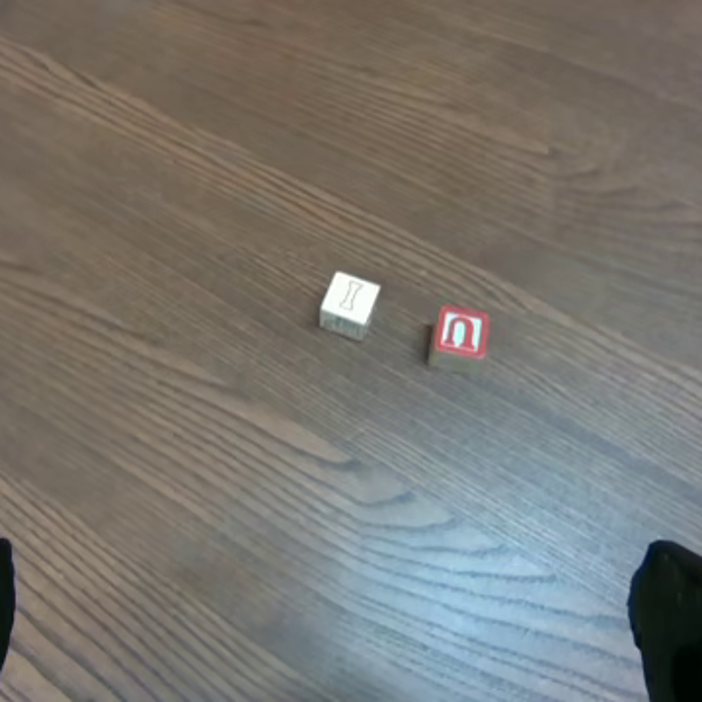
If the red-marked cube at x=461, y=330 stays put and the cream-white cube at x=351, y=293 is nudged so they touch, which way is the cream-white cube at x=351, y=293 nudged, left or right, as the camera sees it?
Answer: right
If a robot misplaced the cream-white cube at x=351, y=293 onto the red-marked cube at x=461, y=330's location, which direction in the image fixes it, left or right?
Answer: left
